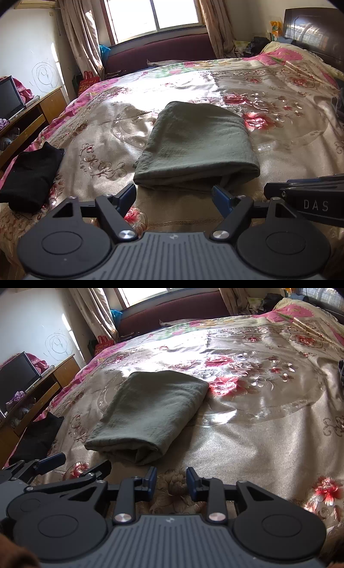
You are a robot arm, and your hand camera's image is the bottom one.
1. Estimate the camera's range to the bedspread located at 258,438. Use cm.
21.2 cm
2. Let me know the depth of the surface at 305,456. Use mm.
160 mm
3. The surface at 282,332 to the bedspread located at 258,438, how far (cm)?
71.8 cm
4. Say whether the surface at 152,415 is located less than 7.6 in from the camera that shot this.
no
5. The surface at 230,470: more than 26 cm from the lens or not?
no
